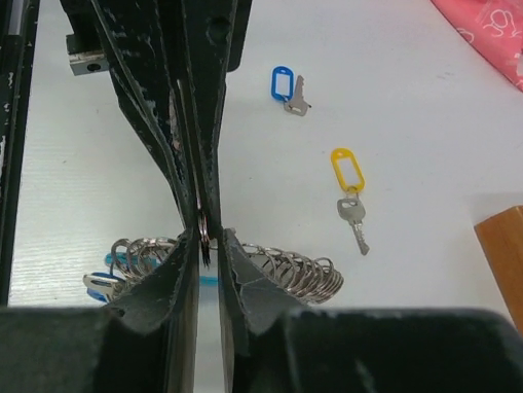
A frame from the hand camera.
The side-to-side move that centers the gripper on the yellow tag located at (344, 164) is 12.6 cm right.
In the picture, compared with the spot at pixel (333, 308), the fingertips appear higher.
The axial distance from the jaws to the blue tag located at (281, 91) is 25.1 cm.
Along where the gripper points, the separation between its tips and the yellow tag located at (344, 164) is 17.6 cm.
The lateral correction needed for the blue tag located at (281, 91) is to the right.
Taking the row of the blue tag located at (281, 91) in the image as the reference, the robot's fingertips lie below it.
